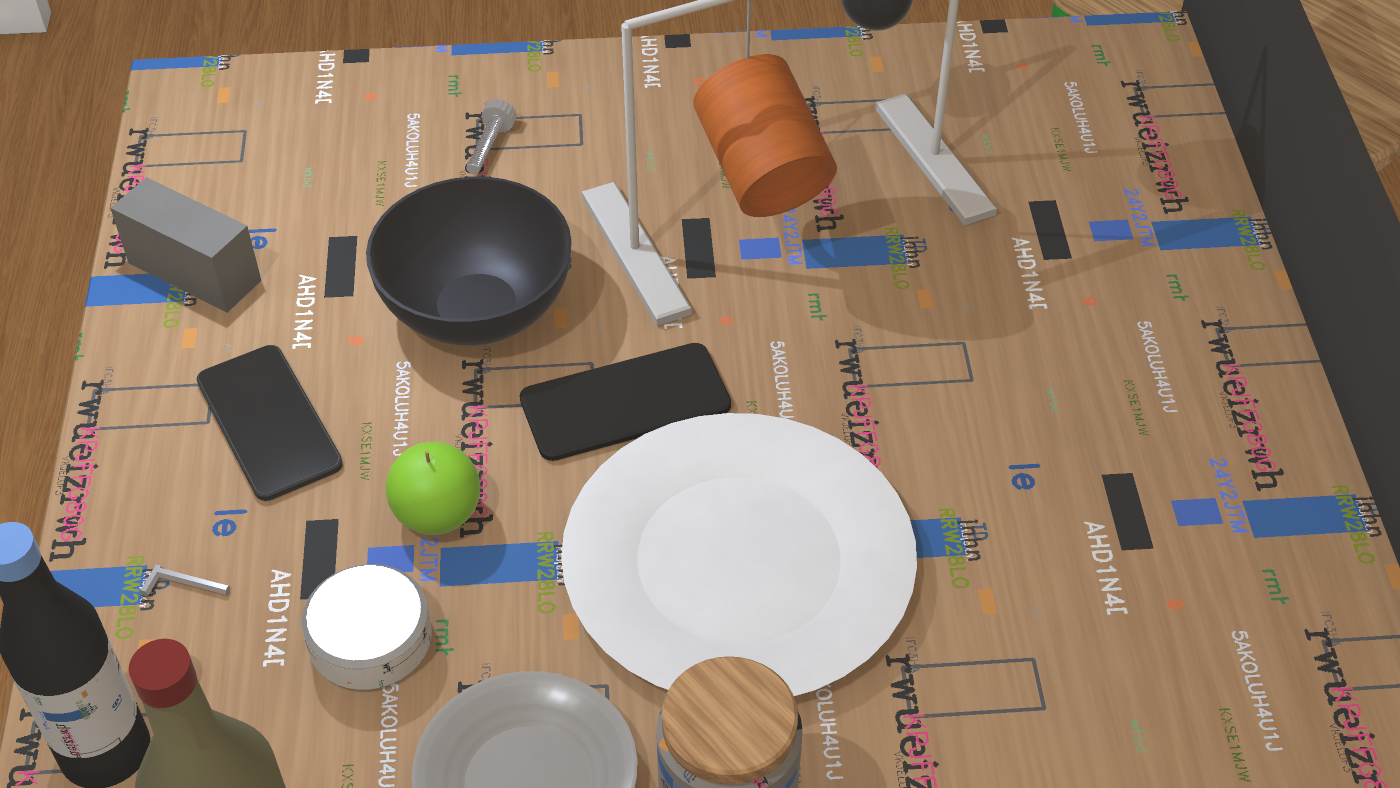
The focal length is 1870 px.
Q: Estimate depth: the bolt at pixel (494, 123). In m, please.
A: 1.62
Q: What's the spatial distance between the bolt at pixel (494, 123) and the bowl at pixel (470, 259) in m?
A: 0.15
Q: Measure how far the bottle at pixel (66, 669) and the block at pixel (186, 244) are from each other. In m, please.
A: 0.44
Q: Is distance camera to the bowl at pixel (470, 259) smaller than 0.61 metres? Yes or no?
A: No.
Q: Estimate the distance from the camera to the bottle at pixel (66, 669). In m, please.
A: 1.12
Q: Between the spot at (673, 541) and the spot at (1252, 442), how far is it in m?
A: 0.45
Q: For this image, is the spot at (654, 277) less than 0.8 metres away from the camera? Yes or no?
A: No.
